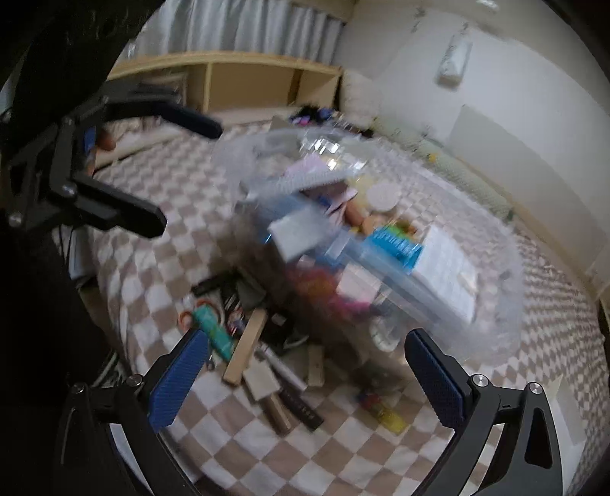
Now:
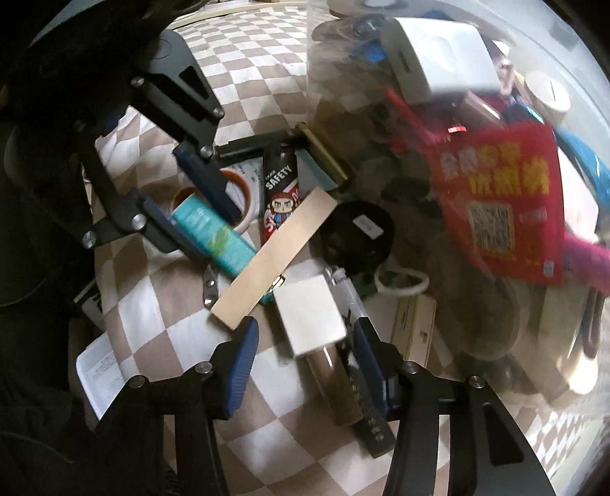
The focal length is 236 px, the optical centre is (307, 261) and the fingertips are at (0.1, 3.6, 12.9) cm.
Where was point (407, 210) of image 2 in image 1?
[298, 305]
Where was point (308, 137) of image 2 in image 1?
[241, 273]
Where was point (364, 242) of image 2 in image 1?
[277, 328]
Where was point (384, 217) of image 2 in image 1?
[286, 312]
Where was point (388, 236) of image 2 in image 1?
[290, 321]
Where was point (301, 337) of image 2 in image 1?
[258, 392]
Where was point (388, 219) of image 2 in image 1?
[289, 313]
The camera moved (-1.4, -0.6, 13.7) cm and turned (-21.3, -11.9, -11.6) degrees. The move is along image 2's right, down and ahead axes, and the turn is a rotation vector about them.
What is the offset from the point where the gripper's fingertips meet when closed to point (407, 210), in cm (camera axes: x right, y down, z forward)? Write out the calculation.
Match in image 1: (298, 305)
Lens distortion: too large to triangulate
Estimated depth ≈ 15.6 cm
Right of the camera ≈ 7.2 cm
Down from the camera ≈ -3.7 cm
Offset = (right, down, depth) - fingertips = (7.2, -3.7, 15.6) - (0.1, 3.6, 12.9) = (7.1, -7.3, 2.7) cm
Is that point where the fingertips would close? no
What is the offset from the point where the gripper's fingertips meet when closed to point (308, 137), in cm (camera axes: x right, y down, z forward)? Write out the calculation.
Match in image 1: (241, 273)
Lens distortion: too large to triangulate
Estimated depth ≈ 18.5 cm
Right of the camera ≈ 0.1 cm
Down from the camera ≈ -10.8 cm
Offset = (right, down, depth) - fingertips = (0.1, -10.8, 18.5) - (0.1, 3.6, 12.9) = (0.0, -14.4, 5.6) cm
Is that point where the fingertips would close? no
